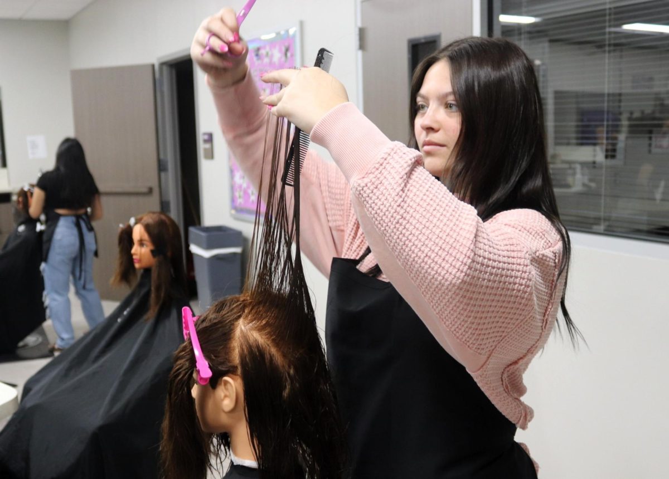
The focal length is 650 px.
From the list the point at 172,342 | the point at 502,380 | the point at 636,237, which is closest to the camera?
the point at 502,380

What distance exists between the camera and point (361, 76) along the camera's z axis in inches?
124

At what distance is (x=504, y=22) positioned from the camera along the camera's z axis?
93.0 inches

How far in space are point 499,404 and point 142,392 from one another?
159 centimetres

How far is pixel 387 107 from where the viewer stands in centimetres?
300

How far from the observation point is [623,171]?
205 cm

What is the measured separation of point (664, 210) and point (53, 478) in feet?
6.82

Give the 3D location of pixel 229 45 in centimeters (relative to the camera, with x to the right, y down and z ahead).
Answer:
(-16, -30, 100)

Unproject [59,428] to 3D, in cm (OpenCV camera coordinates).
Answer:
(-92, 63, 216)

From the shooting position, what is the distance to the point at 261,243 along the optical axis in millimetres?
995

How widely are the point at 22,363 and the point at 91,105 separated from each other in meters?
2.63

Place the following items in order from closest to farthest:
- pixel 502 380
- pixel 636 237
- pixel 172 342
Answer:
1. pixel 502 380
2. pixel 636 237
3. pixel 172 342

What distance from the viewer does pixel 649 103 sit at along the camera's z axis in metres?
1.94

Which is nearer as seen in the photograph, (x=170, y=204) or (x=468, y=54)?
(x=468, y=54)

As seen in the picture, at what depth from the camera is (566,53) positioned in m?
2.18

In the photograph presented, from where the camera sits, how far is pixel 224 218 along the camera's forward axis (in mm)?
4820

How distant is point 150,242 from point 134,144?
3219 millimetres

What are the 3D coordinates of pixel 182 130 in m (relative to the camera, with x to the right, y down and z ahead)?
(-1.39, -1.00, 5.93)

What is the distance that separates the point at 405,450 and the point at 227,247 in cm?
351

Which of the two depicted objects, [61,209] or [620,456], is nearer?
[620,456]

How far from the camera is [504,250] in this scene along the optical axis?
0.76 metres

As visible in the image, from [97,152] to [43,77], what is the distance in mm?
2435

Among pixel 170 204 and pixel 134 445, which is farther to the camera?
pixel 170 204
